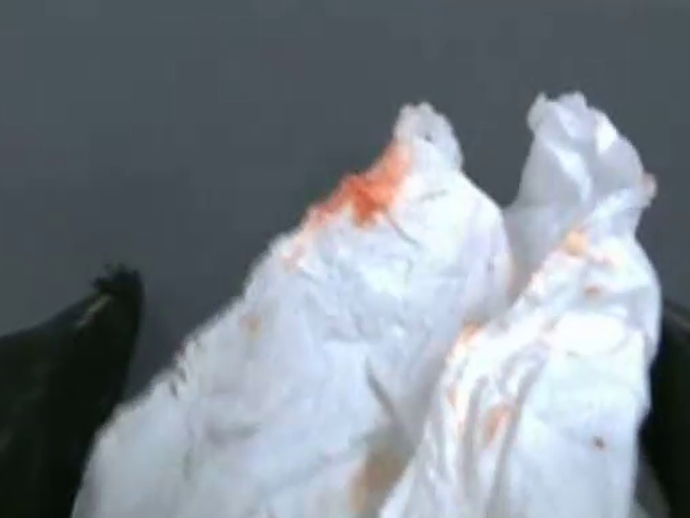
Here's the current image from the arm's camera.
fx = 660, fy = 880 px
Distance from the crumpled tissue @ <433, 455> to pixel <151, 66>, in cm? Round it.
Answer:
11 cm
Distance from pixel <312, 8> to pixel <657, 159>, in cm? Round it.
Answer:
9 cm
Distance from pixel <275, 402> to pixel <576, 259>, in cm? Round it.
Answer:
5 cm
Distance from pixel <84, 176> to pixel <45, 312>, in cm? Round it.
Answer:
3 cm
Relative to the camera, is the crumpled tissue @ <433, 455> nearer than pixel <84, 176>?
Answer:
Yes
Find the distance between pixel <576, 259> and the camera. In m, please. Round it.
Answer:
0.10 m
